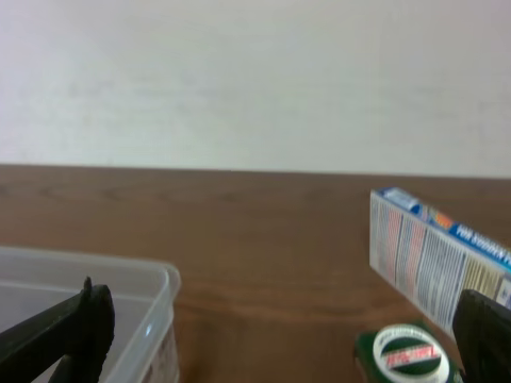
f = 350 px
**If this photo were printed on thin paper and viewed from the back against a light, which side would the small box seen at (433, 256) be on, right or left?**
Left

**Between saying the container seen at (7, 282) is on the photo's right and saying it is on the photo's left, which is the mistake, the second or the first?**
The first

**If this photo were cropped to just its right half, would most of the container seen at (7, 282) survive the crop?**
No

